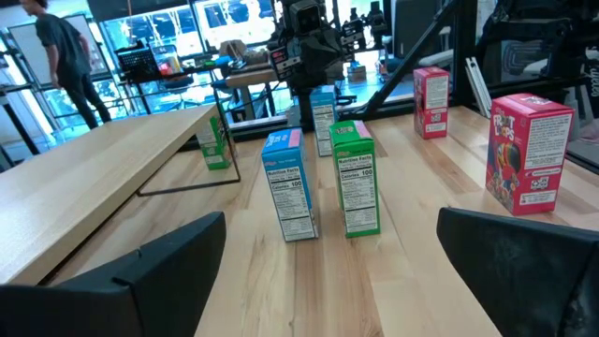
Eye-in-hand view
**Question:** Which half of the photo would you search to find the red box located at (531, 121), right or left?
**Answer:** right

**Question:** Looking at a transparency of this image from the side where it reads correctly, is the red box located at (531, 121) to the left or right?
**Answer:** right

